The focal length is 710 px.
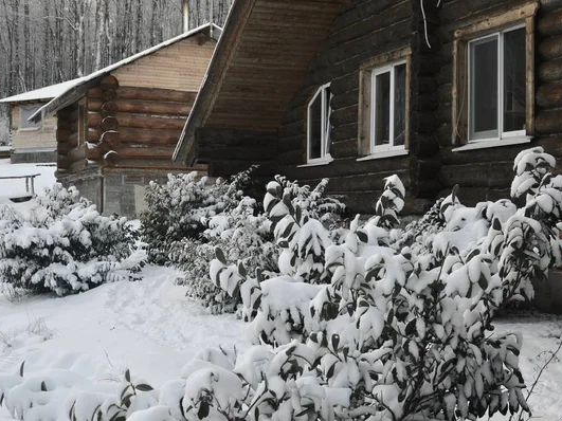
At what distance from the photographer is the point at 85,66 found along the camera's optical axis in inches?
2290

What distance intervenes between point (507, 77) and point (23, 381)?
7.55m

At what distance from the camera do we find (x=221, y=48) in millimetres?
12610

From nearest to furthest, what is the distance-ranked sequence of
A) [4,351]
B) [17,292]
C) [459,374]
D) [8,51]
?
[459,374]
[4,351]
[17,292]
[8,51]

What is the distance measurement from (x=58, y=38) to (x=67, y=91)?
43249 millimetres

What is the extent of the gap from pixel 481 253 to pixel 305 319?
85 cm

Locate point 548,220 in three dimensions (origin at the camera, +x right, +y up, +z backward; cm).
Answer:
(130, -5, -344)

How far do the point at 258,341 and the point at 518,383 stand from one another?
1.26 meters

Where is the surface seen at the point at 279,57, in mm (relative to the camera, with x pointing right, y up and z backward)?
(-19, 2796, -13033)

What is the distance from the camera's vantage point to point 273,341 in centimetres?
333

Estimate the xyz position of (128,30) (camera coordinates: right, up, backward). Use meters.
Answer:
(-12.02, 14.23, -56.39)

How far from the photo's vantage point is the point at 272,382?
8.81ft

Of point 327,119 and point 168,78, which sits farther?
point 168,78

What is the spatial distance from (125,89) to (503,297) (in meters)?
19.5

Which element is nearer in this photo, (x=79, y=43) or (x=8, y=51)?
(x=79, y=43)

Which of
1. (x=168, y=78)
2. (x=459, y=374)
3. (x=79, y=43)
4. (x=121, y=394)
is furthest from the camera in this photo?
(x=79, y=43)

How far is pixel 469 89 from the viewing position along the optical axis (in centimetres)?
954

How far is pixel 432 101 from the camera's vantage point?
32.5ft

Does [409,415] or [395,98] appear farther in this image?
[395,98]

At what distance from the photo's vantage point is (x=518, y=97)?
29.0 ft

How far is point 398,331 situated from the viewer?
123 inches

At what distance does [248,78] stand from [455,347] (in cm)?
1062

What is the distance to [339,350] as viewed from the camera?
9.81 ft
